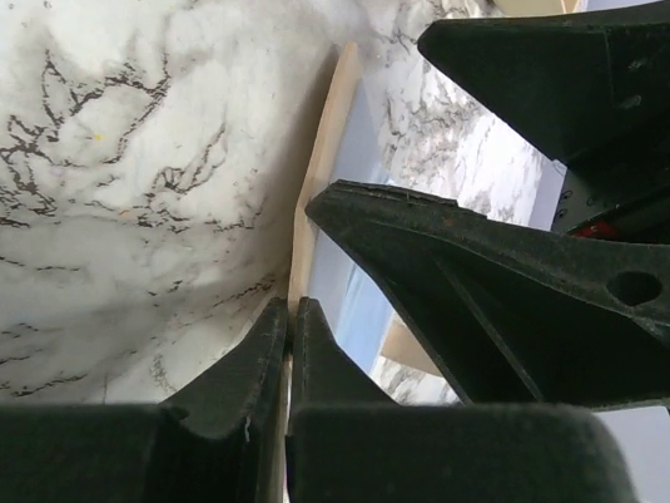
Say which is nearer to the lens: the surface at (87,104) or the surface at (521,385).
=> The surface at (87,104).
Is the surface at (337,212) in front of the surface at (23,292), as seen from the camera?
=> No.
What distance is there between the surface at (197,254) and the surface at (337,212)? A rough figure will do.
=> 0.04 m.
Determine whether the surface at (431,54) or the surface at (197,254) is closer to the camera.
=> The surface at (197,254).
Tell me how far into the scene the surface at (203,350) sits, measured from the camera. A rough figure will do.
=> 0.16 m.
